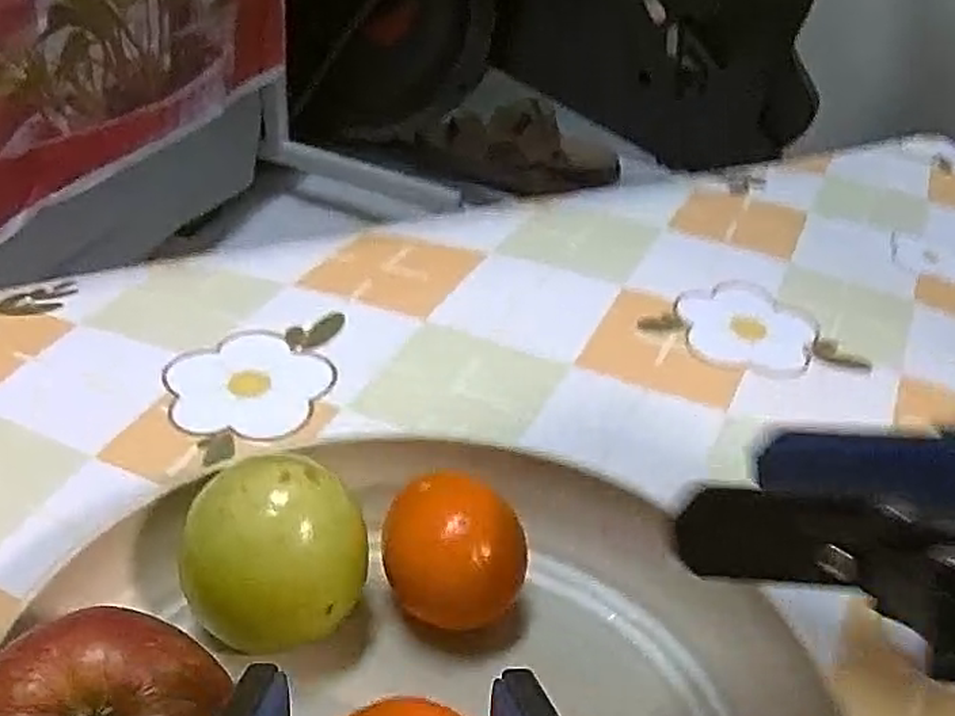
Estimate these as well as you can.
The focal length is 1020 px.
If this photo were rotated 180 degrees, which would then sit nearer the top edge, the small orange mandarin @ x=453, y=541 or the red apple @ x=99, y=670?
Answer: the red apple
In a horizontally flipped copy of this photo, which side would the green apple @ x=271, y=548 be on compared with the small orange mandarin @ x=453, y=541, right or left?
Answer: right
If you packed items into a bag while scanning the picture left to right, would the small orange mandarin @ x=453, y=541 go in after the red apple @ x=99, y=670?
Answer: yes
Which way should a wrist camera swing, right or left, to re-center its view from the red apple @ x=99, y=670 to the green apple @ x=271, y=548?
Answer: right
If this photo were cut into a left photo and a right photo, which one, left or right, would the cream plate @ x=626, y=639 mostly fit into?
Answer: right
